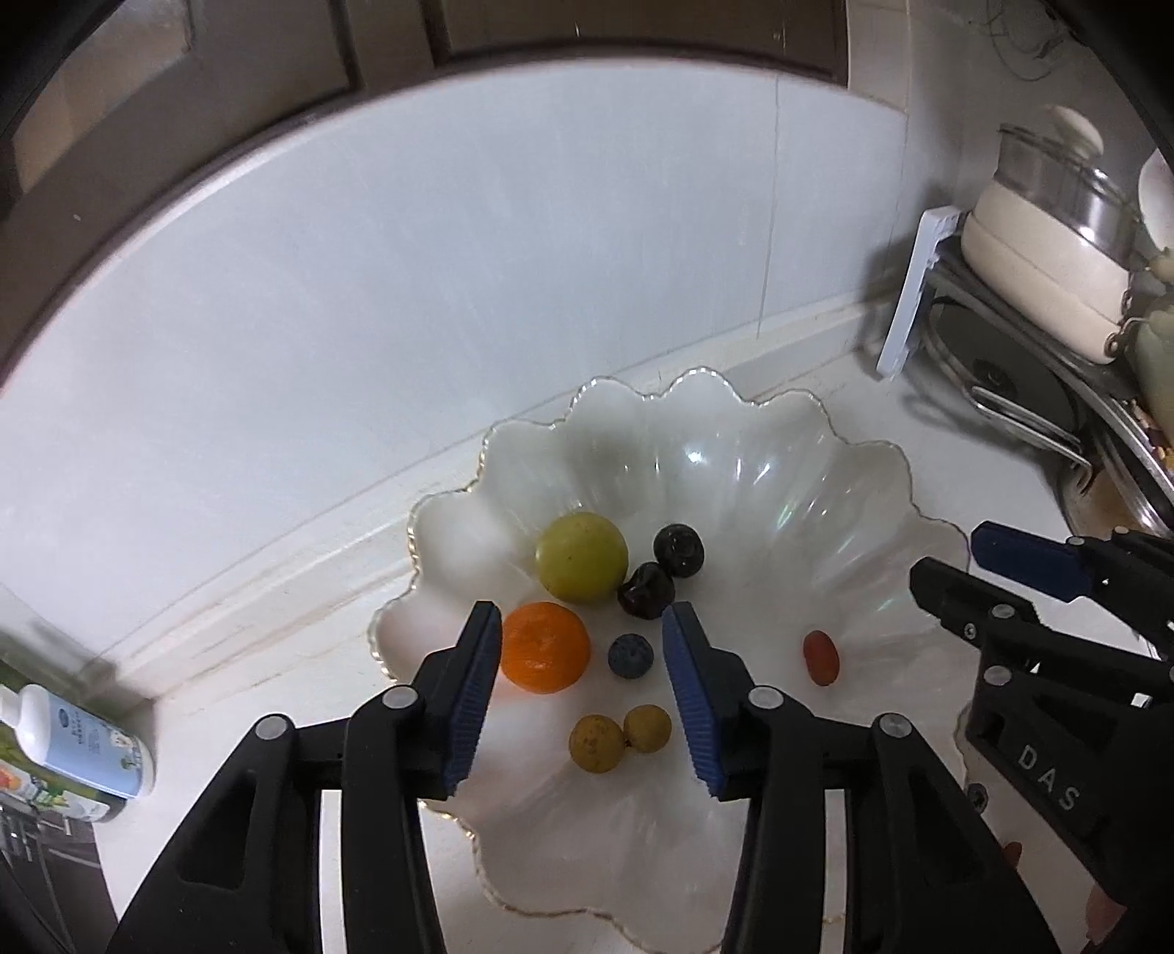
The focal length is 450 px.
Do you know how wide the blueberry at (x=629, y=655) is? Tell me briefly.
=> Looks like 0.9 inches.
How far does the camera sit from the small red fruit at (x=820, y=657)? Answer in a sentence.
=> That's 7.7 inches.
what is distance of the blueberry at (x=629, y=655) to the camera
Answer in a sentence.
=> The blueberry at (x=629, y=655) sits about 8.3 inches away.
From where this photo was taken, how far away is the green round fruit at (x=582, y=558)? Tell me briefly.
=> Close to 8.7 inches.
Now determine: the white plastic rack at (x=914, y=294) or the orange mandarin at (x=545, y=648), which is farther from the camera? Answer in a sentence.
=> I'd go with the white plastic rack.
